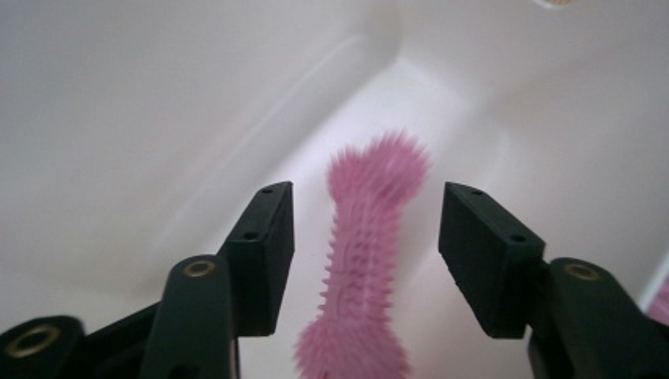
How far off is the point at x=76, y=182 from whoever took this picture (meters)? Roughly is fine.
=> It's roughly 0.16 m from the lens.
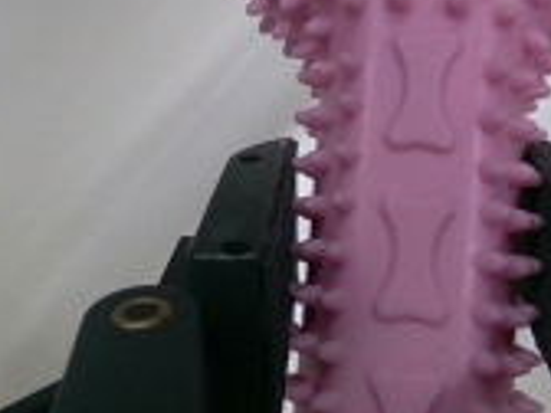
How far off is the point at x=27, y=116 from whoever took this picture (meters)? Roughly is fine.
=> It's roughly 0.21 m from the lens.
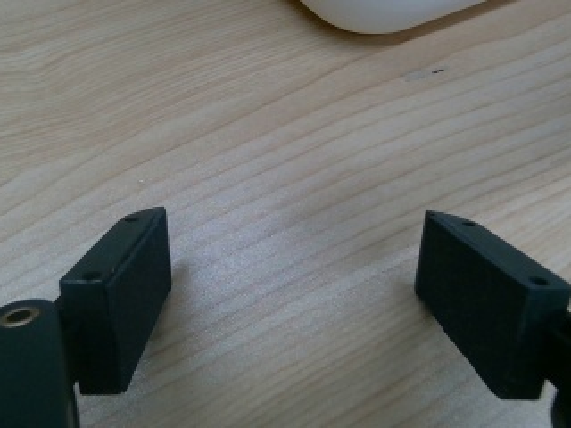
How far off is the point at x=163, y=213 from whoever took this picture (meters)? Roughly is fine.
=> It's roughly 0.09 m from the lens.
